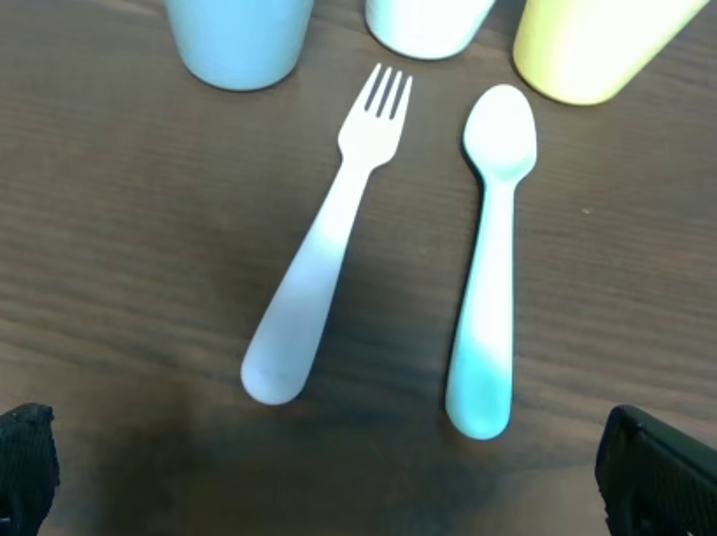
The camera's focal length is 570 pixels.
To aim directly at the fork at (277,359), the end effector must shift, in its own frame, down.
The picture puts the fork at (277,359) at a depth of 7.6 in.
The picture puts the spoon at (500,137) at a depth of 9.9 in.
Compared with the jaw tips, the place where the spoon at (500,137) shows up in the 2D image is higher.
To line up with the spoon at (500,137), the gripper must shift right.
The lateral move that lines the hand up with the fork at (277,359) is 0.5 in left.
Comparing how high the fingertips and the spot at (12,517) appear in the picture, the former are higher.
